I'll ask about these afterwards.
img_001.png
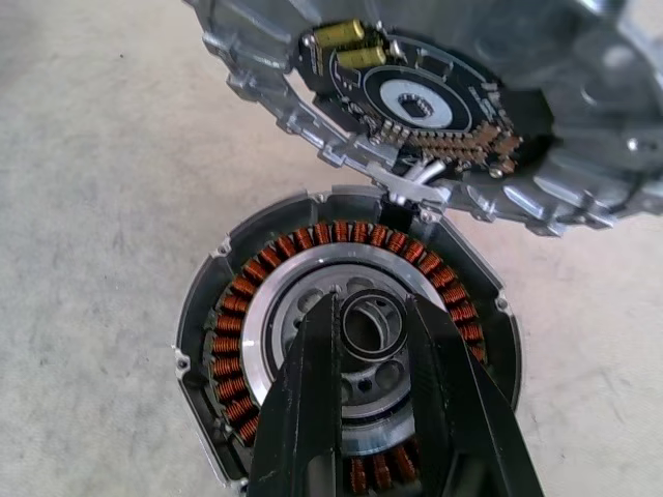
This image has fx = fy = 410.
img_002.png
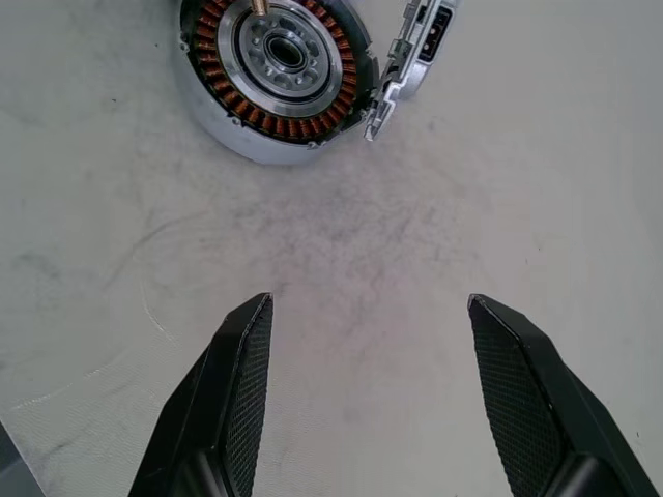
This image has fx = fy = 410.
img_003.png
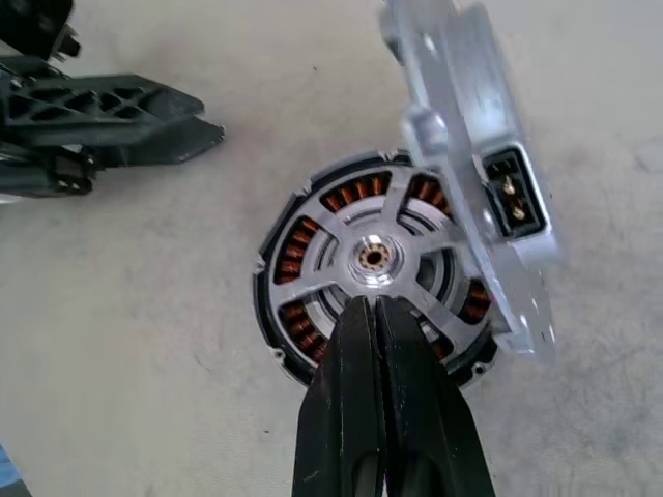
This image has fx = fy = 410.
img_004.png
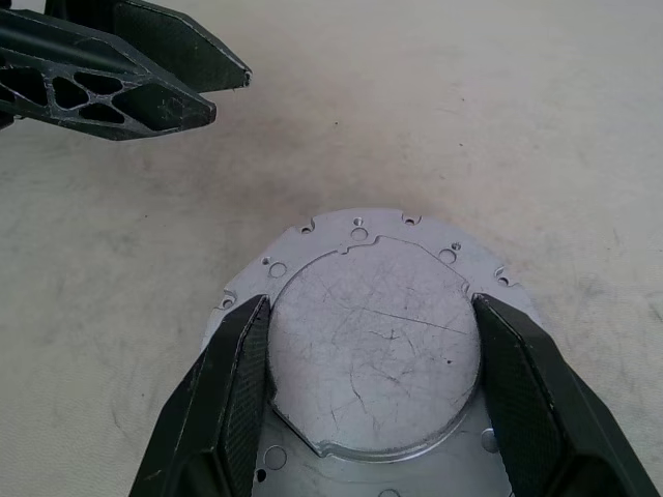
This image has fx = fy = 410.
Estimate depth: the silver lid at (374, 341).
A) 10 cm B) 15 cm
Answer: A
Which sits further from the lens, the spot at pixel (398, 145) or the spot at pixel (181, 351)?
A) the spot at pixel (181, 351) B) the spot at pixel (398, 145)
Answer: B
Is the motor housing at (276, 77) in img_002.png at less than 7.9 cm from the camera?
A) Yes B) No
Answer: B
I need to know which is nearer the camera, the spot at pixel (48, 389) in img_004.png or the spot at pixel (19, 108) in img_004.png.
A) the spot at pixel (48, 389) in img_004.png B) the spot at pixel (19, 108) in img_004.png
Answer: B
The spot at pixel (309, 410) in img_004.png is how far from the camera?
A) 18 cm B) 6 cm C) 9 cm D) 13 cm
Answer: C
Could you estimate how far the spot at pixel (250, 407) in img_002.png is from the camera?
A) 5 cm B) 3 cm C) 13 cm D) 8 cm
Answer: D
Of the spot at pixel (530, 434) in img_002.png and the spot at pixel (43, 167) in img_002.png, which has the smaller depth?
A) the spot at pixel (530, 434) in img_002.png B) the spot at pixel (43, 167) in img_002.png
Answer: A
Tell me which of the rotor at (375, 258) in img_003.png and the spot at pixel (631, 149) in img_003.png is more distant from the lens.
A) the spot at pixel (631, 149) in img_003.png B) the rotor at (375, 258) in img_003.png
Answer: A
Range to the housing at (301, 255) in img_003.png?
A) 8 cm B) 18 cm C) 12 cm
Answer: C
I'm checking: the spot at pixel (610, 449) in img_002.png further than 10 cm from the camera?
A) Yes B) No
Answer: B
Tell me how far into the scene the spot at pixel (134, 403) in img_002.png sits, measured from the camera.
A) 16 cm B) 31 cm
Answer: A
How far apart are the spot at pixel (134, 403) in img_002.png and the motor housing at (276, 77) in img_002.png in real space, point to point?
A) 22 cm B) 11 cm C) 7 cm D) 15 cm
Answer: D
